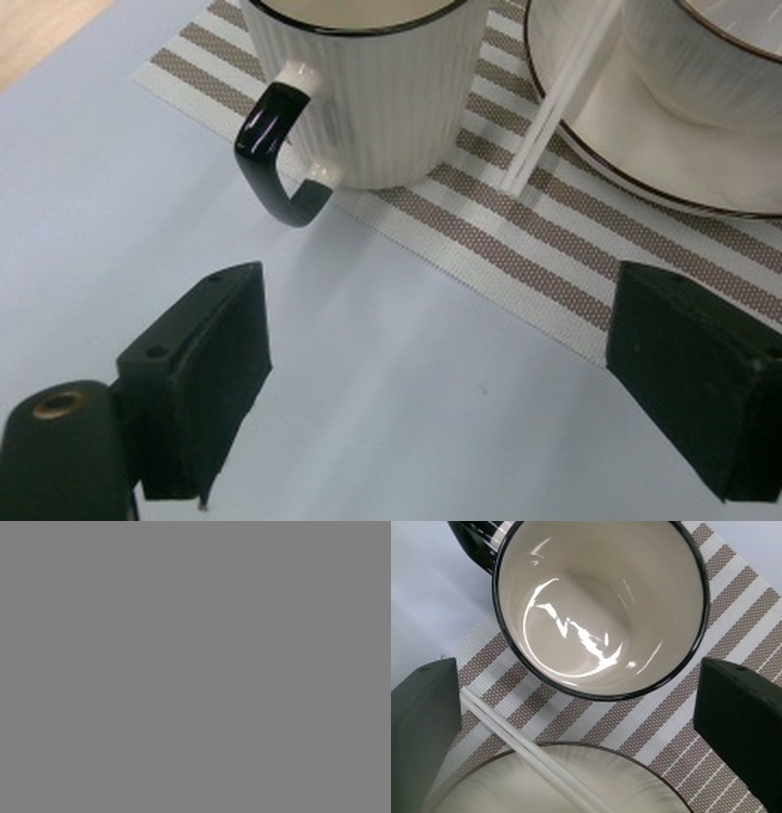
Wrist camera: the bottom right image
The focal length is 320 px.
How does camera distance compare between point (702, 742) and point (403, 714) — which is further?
point (702, 742)

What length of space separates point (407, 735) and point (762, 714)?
0.076 meters

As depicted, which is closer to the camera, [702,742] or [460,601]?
[460,601]

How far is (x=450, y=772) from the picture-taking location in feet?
0.678

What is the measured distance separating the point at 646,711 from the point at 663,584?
0.097 meters

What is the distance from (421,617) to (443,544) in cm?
5.5

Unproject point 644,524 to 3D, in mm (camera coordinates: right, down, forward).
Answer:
(26, -64, 145)

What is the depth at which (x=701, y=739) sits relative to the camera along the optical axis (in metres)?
0.236

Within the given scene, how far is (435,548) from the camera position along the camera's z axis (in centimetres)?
21.2

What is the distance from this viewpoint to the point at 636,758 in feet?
0.748

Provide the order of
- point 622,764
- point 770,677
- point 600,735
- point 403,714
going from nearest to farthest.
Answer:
point 403,714, point 622,764, point 600,735, point 770,677

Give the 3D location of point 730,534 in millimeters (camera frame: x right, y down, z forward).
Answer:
(106, -98, 249)

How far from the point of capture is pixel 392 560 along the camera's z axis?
0.678ft

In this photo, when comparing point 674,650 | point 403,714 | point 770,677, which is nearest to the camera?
point 403,714

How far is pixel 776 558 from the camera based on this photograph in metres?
0.254

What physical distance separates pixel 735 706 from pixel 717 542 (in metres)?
0.200

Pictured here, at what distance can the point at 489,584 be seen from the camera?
0.217m

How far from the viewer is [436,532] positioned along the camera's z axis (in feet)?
0.698

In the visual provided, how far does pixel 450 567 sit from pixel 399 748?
7.26 inches

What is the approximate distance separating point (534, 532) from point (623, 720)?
13.9 cm

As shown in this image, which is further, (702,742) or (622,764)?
(702,742)

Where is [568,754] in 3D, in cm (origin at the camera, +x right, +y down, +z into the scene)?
(-1.1, 5.2, 19.4)

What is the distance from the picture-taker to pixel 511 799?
8.03 inches
